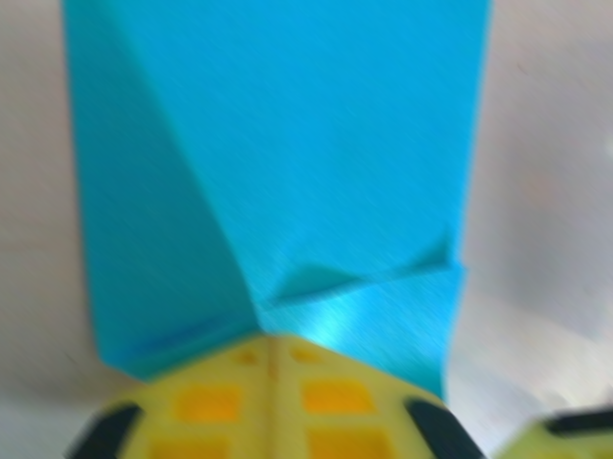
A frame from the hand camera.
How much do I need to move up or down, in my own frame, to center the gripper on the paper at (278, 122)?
In the tool frame, the up-or-down offset from the tool line to the paper at (278, 122) is 1.9 inches up.
